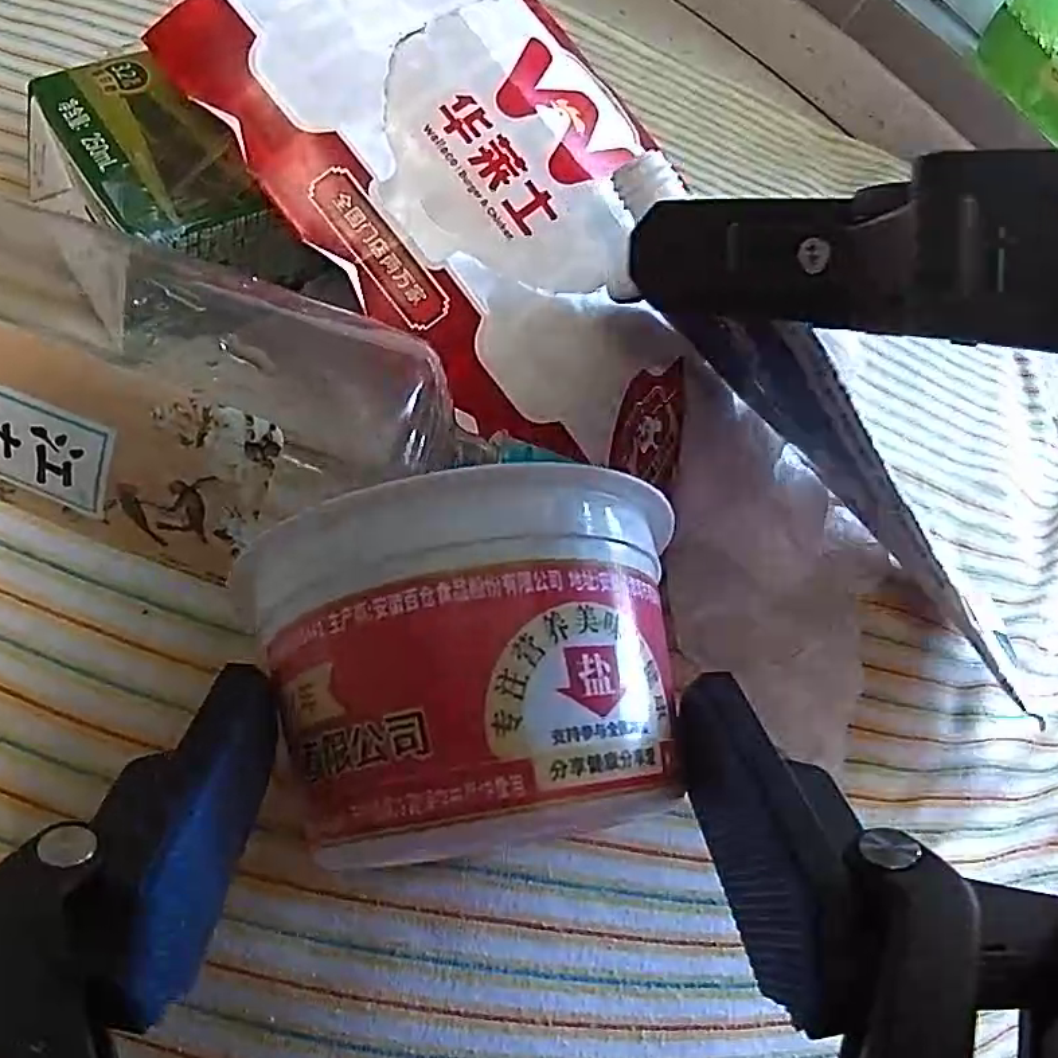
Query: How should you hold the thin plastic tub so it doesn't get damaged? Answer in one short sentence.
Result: Grip it gently by its sides so the thin plastic doesn't buckle.
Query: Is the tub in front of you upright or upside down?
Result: Upright, tilted slightly
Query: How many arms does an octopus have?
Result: Eight arms
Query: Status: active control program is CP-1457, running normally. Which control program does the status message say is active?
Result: CP-1457
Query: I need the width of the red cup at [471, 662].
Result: approximately 2.1 inches
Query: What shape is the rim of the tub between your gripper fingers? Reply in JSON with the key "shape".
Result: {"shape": "round"}
